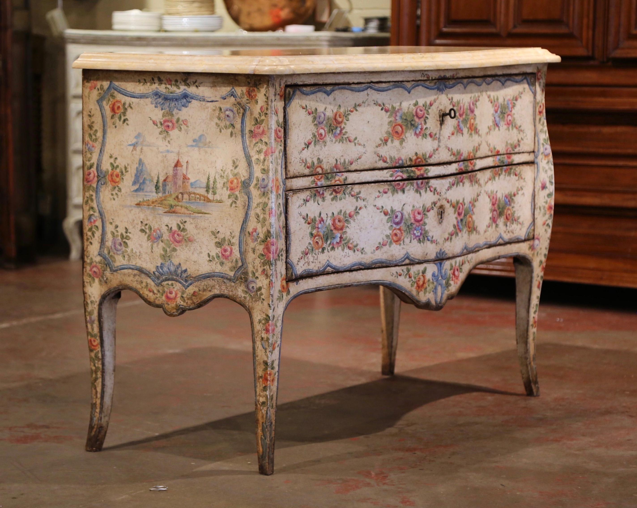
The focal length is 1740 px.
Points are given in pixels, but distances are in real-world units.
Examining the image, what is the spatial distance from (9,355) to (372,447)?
1.84m

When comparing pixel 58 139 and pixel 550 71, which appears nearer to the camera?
pixel 550 71

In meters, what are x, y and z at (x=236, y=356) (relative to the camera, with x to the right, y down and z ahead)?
(-0.27, 0.33, 5.63)

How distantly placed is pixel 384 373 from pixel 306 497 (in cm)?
166

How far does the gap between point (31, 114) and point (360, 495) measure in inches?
199

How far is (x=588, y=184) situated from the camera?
22.0 ft

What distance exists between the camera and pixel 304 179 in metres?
3.68

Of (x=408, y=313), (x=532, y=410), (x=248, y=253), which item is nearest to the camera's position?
(x=248, y=253)

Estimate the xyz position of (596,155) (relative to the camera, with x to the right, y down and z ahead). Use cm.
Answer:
(107, -38, 668)

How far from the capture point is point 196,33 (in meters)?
7.92

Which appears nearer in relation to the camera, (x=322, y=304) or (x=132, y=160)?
(x=132, y=160)

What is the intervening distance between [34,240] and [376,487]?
4.91 metres

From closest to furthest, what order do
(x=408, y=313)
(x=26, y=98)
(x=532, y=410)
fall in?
(x=532, y=410) < (x=408, y=313) < (x=26, y=98)

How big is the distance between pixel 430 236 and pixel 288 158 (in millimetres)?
644

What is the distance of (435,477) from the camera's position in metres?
3.85

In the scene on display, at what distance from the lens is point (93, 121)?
387 centimetres

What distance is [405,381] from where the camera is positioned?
5184 millimetres

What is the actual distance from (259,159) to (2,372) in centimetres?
200

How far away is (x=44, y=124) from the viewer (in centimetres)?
932

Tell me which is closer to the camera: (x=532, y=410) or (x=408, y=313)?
(x=532, y=410)

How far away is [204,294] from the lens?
3761 millimetres

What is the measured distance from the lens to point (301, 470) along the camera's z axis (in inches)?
154

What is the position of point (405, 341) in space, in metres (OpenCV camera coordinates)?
(0.30, 0.30, 5.96)
